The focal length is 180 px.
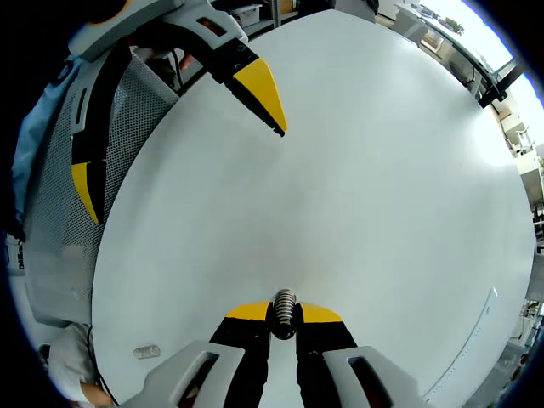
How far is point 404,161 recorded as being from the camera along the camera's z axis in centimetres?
14.9

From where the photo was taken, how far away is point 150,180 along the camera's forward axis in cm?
15.6

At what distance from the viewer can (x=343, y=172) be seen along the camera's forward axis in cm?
15.0

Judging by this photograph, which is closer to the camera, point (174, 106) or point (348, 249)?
point (348, 249)

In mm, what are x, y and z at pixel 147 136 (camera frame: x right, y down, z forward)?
(-191, -116, 187)

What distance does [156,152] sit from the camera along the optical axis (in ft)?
0.524

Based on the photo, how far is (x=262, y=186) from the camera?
0.494 feet

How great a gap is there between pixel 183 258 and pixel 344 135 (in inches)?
7.56

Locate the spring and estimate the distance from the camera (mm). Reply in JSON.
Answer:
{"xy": [285, 307], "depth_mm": 99}

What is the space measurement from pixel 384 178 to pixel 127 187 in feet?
0.934

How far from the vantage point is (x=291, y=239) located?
14.5 centimetres

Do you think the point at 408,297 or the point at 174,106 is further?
the point at 174,106

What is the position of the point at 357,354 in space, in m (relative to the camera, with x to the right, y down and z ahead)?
(0.029, 0.051, 0.048)

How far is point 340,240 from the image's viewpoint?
0.143 m

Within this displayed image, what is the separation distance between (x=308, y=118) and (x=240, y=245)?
0.135 m

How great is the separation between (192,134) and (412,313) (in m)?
0.300

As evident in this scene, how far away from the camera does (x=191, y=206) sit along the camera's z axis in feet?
0.495
